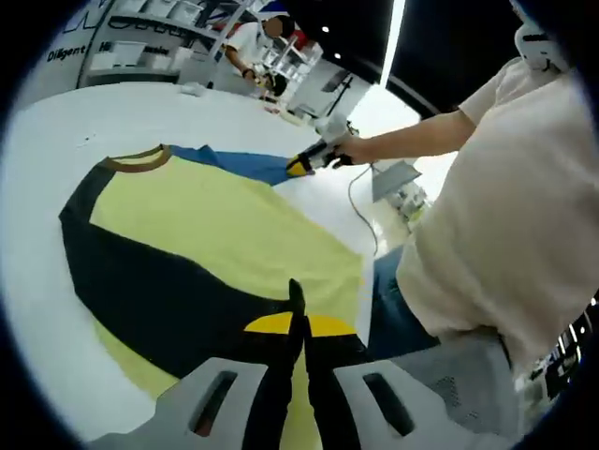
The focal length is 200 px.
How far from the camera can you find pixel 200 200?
0.842 ft

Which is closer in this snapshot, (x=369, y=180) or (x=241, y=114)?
(x=241, y=114)

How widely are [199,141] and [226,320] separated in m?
0.396

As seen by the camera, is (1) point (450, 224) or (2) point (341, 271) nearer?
(1) point (450, 224)

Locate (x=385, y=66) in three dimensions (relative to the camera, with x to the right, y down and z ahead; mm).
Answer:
(1719, -3327, 2930)

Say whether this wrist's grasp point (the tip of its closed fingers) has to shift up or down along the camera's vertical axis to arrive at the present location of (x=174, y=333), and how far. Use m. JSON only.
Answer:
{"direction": "down", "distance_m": 0.041}

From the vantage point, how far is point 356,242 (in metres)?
0.428

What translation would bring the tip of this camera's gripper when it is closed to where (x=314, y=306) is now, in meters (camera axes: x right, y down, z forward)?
(0.017, 0.052, 0.112)

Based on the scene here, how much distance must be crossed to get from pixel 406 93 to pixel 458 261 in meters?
5.732

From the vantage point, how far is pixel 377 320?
0.911 ft

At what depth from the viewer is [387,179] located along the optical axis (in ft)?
3.498

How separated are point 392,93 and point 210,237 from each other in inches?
232.71

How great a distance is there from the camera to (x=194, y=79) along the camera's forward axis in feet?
4.874

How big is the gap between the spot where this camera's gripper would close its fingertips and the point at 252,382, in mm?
77

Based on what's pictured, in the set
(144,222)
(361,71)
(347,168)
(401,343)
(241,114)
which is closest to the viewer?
(144,222)

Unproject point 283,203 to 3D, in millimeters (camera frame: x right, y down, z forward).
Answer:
(-38, -39, 373)

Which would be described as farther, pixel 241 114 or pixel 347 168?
pixel 347 168

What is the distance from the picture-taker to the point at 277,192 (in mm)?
399

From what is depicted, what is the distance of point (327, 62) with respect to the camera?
3.894 m

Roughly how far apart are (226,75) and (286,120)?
0.626m

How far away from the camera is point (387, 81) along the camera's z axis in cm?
391.4

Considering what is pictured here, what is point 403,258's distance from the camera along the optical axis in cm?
30.4

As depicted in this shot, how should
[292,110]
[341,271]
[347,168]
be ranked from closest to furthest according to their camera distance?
[341,271] → [347,168] → [292,110]

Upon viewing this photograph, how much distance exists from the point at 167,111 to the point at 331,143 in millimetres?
499

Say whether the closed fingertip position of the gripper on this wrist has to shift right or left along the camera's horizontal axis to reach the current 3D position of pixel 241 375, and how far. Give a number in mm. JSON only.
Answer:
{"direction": "left", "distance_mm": 19}

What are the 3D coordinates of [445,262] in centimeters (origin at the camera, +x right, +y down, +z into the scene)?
(18.2, 4.9, 20.5)

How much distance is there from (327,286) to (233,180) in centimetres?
24.2
